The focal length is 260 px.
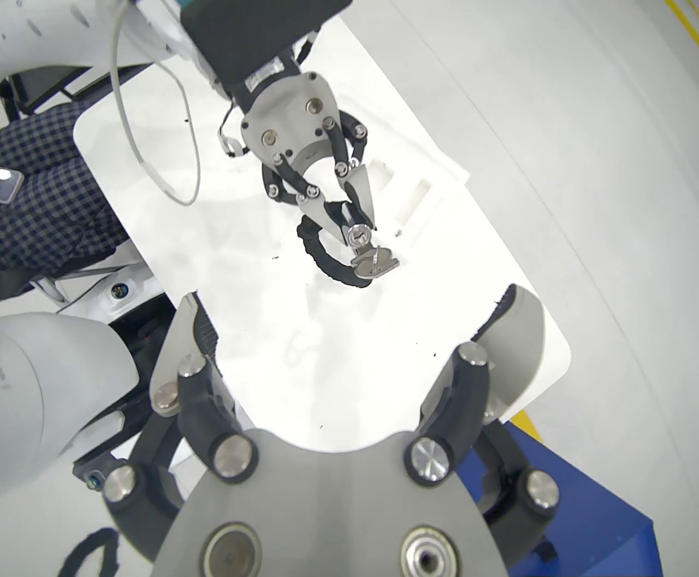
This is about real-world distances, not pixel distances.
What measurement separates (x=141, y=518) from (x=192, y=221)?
1.727 ft

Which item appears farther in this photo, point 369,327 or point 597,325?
point 597,325

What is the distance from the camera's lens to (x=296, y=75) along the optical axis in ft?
0.618

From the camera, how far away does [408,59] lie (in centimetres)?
121.3

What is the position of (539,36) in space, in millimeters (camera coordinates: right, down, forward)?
(1053, -1279, 1243)

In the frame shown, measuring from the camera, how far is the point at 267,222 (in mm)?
503

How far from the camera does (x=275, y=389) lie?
1.621 feet

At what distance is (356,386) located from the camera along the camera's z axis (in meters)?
0.502

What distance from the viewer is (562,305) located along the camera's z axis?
115.6 centimetres

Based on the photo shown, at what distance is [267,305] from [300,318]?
0.068m

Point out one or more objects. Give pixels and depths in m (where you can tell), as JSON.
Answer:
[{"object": "lock", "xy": [358, 236], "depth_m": 0.197}, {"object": "keys", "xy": [375, 263]}, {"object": "white foam tray", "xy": [415, 199], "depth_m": 0.494}]

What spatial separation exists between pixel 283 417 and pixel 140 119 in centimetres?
64.8

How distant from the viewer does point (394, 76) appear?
1207 mm

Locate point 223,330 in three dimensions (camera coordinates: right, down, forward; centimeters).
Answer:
(-22.6, 10.2, 49.3)

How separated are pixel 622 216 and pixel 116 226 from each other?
2.047m

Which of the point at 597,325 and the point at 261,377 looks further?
the point at 597,325

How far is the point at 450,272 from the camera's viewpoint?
20.46 inches

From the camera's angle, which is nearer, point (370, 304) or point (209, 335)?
point (209, 335)
